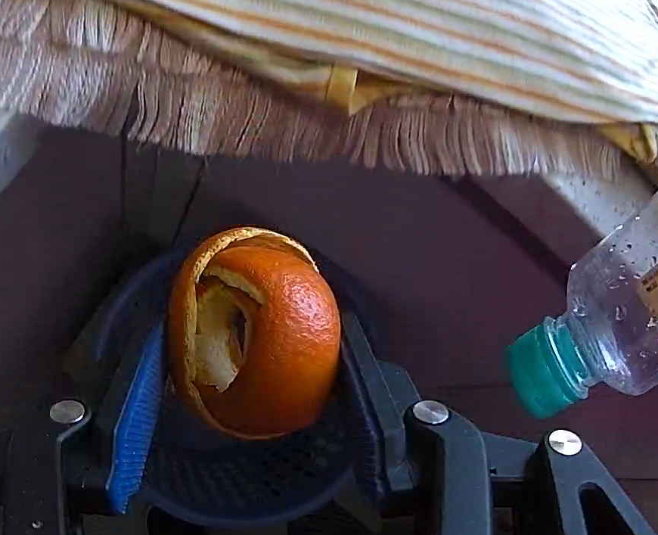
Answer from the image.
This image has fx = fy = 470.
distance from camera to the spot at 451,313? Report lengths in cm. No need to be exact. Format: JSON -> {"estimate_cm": 37}
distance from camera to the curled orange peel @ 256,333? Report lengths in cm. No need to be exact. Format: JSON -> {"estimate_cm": 10}
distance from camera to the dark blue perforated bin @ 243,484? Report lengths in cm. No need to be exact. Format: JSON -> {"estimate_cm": 41}
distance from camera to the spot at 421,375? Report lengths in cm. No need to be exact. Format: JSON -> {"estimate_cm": 53}
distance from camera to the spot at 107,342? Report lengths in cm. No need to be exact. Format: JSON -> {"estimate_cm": 32}
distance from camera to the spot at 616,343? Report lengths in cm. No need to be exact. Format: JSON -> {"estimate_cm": 12}
